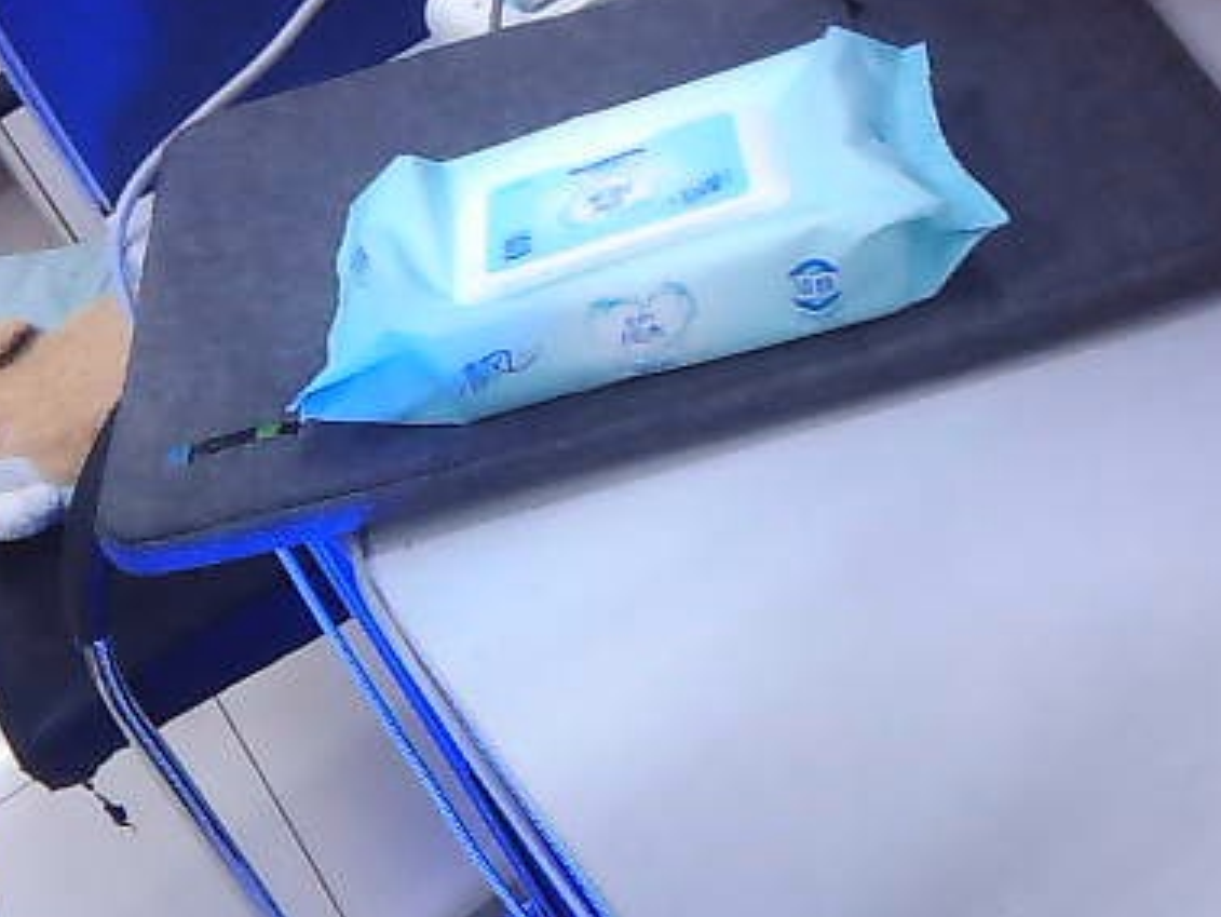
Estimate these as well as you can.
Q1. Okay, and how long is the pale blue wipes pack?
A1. Best guess, 8.4 inches.

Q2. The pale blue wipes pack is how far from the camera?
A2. Maybe 18.3 inches.

